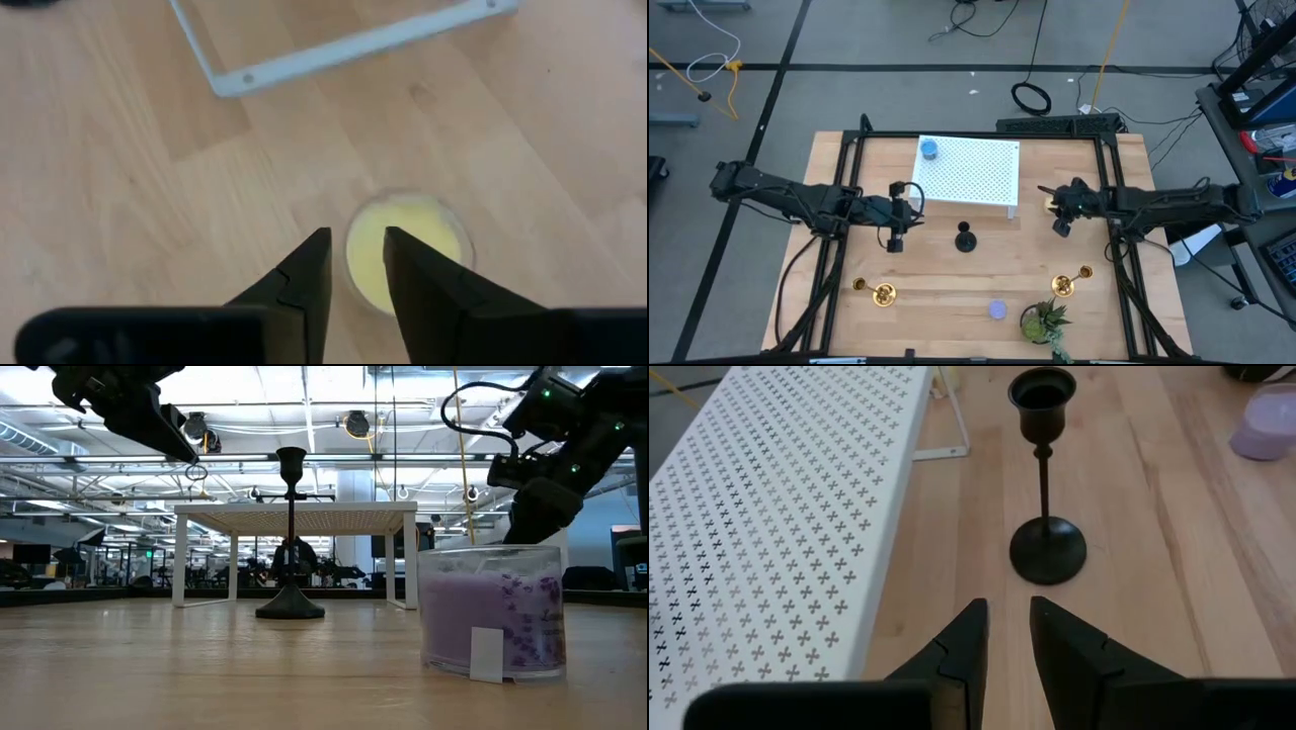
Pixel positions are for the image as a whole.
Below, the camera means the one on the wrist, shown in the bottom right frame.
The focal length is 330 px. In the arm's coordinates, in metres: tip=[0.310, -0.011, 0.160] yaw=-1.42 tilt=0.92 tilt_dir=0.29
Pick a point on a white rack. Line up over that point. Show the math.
White rack: pixel (781, 517)
Going straight down, the gripper lands at: (1032, 691)
Error right in the picture ≈ -0.140 m
Error up in the picture ≈ 0.085 m
Picture right, in the arm's axes = (cos(yaw), sin(yaw)) = (cos(-1.42), sin(-1.42)) = (0.150, -0.989)
Picture up, in the arm's axes = (-sin(yaw), cos(yaw)) = (0.989, 0.150)
Move = error right × picture right + error up × picture up = -0.140 × (0.150, -0.989) + 0.085 × (0.989, 0.150) = (0.063, 0.151) m
Target = tip + move = (0.310, -0.011) + (0.063, 0.151) = (0.373, 0.140) m
Distance to move = √(0.063² + 0.151²) = 0.164 m
Already lined up (within 0.02 m)? 0.164 ≥ 0.02, so no
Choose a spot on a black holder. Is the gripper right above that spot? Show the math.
Black holder: pixel (1047, 487)
Going straight down, the gripper lands at: (1032, 691)
Error right in the picture ≈ 0.026 m
Error up in the picture ≈ 0.110 m
Picture right, in the arm's axes = (cos(yaw), sin(yaw)) = (cos(-1.42), sin(-1.42)) = (0.150, -0.989)
Picture up, in the arm's axes = (-sin(yaw), cos(yaw)) = (0.989, 0.150)
Move = error right × picture right + error up × picture up = 0.026 × (0.150, -0.989) + 0.110 × (0.989, 0.150) = (0.113, -0.009) m
Target = tip + move = (0.310, -0.011) + (0.113, -0.009) = (0.423, -0.020) m
Distance to move = √(0.113² + (-0.009)²) = 0.113 m
Lined up (within 0.02 m)? 0.113 ≥ 0.02, so no
